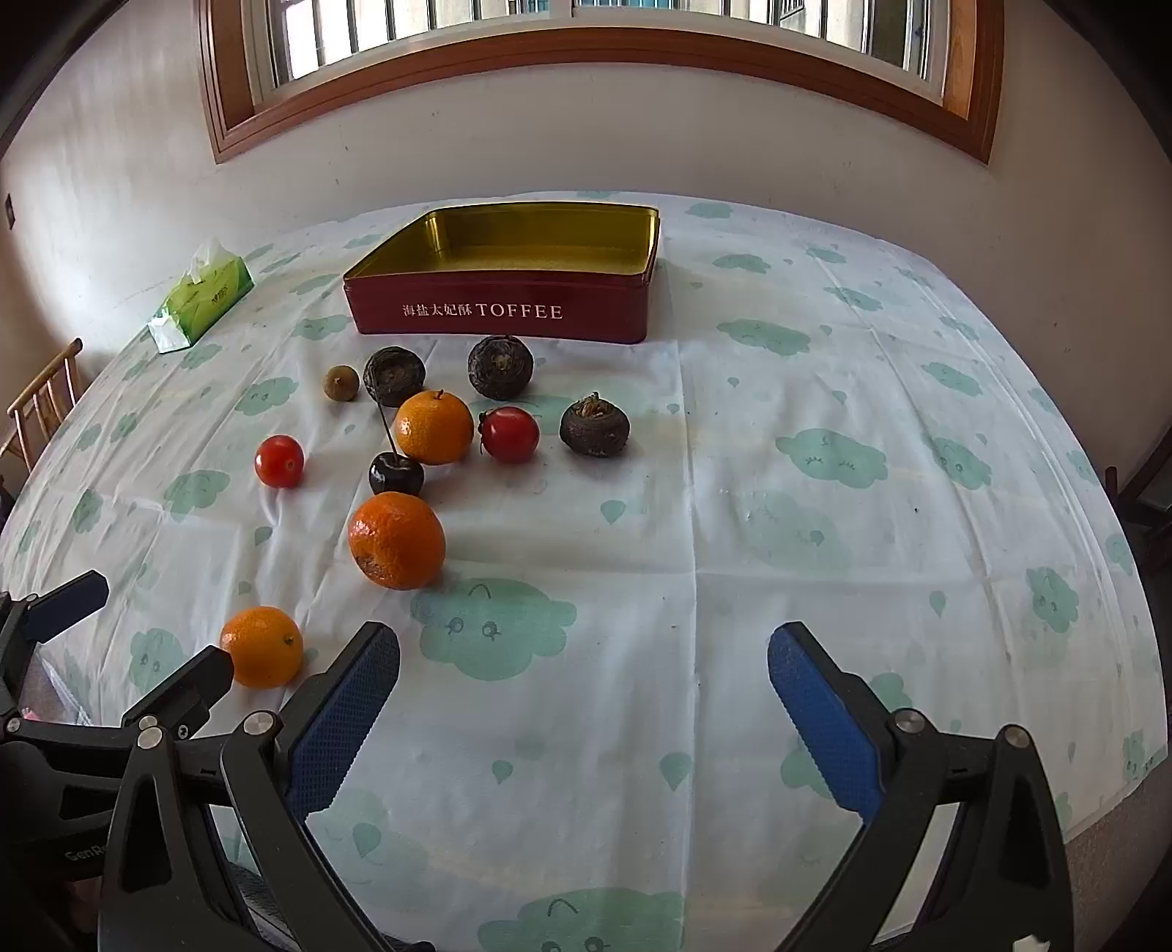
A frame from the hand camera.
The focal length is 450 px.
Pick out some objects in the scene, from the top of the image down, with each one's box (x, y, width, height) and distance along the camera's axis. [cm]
1. red toffee tin box: [344, 201, 315, 142], 36.9 cm
2. dark brown water chestnut: [468, 335, 66, 66], 24.5 cm
3. dark brown water chestnut: [363, 346, 63, 62], 24.6 cm
4. small brown fruit: [322, 365, 38, 36], 25.0 cm
5. orange fruit: [393, 390, 81, 75], 20.2 cm
6. dark brown water chestnut: [560, 392, 70, 66], 21.6 cm
7. red cherry tomato: [479, 406, 61, 58], 21.3 cm
8. red cherry tomato: [254, 435, 50, 53], 20.6 cm
9. dark cherry: [369, 452, 56, 44], 19.7 cm
10. orange fruit: [348, 491, 97, 99], 16.0 cm
11. orange fruit: [220, 606, 83, 83], 13.9 cm

